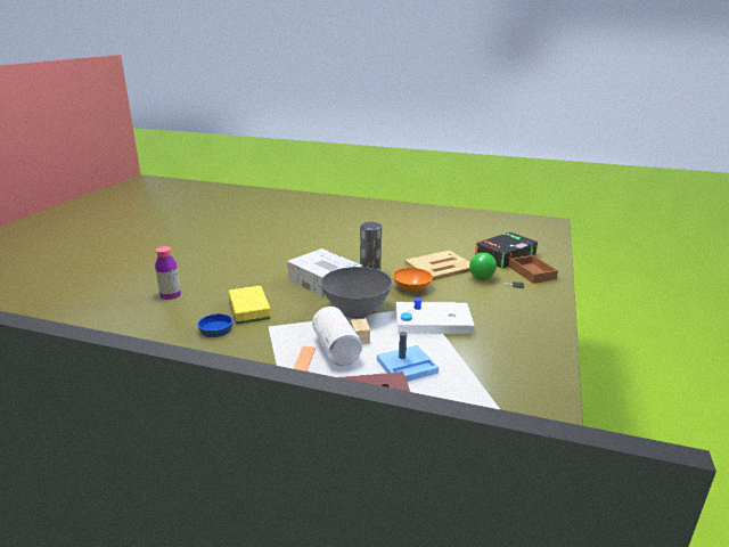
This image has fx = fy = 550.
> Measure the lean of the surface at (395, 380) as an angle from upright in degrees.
90
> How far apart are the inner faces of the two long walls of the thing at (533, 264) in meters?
0.064
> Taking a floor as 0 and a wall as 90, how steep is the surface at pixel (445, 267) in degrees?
3
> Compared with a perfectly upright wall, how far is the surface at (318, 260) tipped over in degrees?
90
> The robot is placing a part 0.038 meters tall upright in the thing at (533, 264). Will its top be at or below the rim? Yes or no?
No
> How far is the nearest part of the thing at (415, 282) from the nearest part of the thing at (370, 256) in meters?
0.049
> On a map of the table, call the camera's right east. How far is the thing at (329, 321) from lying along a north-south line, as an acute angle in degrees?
21
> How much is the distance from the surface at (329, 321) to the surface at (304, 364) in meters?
0.092
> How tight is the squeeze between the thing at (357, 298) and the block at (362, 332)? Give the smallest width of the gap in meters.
0.030
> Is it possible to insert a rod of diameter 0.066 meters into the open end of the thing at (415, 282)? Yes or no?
Yes
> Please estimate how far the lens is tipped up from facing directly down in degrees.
65
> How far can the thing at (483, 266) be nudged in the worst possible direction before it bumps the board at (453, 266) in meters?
0.016
